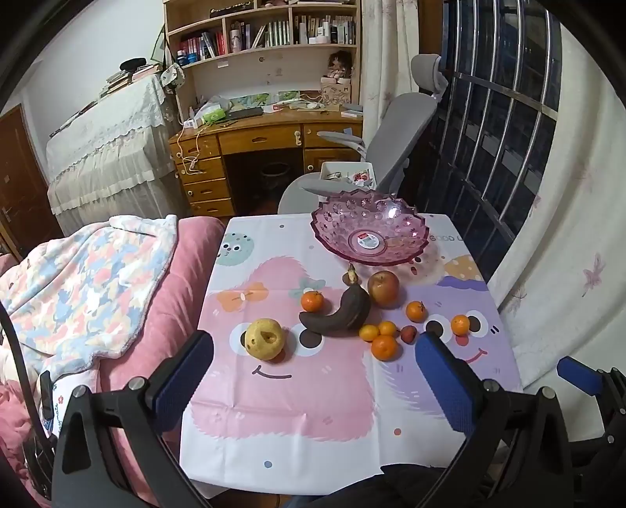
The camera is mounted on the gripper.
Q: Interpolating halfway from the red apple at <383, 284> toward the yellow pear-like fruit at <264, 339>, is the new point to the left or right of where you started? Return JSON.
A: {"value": "left"}
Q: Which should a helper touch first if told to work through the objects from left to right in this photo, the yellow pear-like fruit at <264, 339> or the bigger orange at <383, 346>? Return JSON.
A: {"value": "the yellow pear-like fruit"}
